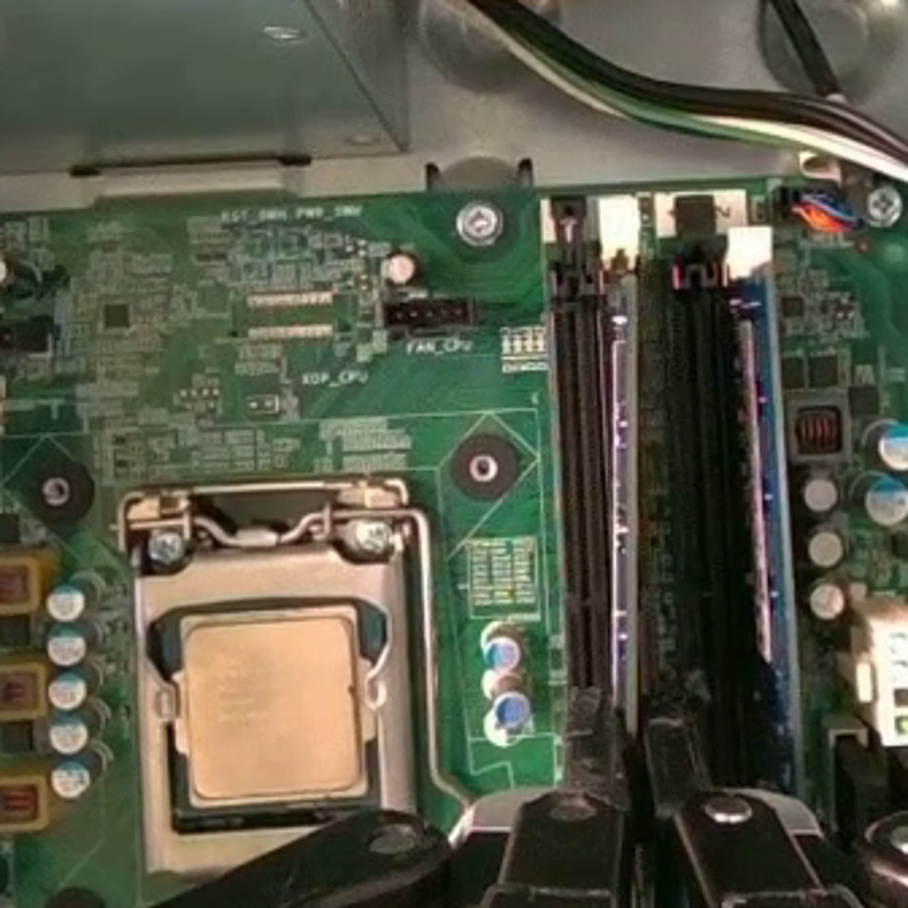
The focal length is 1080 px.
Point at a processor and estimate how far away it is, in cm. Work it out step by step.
Location: (271, 701)
Edges: (264, 611), (276, 799)
Size in pixels = √((276 - 264)² + (799 - 611)²) = 188 px
Physical size ≈ 3.2 cm
Distance from the camera = focal length · physical size / size in pixels = 1080 · 3.2 / 188 = 18.4 cm
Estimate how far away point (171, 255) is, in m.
0.190
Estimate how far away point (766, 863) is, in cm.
9.3
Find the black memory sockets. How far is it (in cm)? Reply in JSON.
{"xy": [585, 460], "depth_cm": 18.5}
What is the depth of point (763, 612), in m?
0.166
